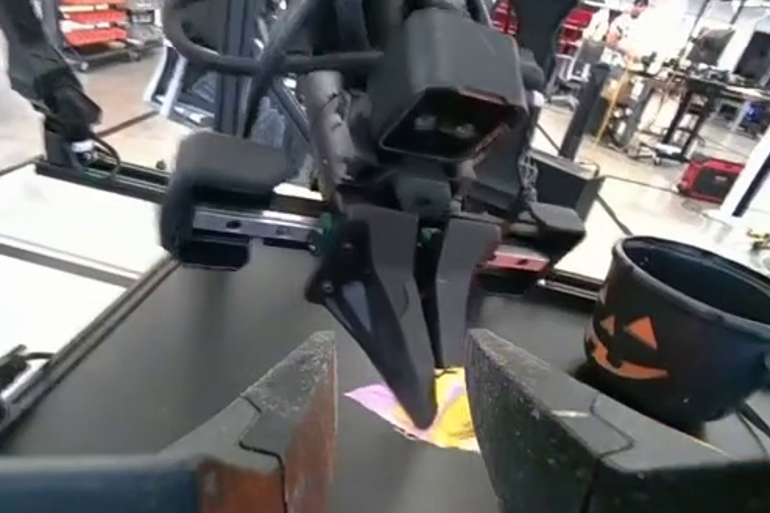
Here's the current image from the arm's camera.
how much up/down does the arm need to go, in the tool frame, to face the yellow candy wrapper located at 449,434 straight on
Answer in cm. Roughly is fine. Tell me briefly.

You need 6 cm down.

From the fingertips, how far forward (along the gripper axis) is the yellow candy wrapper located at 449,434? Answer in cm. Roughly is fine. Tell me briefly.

Something like 5 cm.

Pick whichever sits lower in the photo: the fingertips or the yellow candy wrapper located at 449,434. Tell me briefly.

The yellow candy wrapper located at 449,434 is lower in the photo.

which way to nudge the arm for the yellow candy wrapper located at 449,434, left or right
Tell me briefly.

That's right.

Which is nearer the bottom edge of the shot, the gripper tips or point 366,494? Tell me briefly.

Point 366,494 is closer to the bottom edge than the gripper tips.

